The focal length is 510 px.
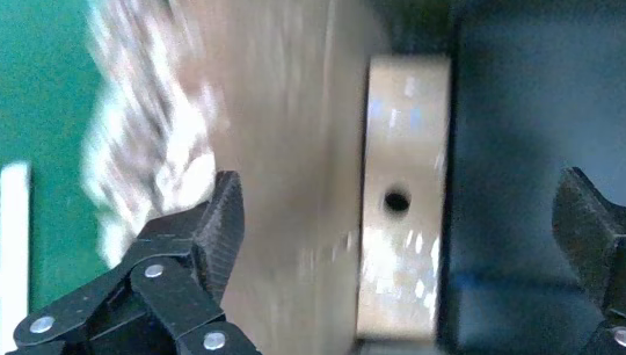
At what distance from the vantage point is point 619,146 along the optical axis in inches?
10.48

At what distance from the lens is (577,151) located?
0.274 m

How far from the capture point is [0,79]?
0.396m

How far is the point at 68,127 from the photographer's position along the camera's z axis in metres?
0.382

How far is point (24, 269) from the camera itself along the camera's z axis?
0.407m

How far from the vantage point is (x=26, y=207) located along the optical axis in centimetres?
40.0

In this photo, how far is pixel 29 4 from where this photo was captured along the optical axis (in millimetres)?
381

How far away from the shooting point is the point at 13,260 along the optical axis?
1.345 feet

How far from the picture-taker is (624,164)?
266 millimetres
